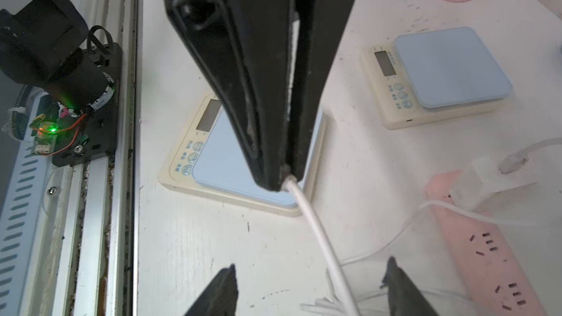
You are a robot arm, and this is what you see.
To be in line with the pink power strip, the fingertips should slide 7 in right.
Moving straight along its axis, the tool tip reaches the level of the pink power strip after 4 in.
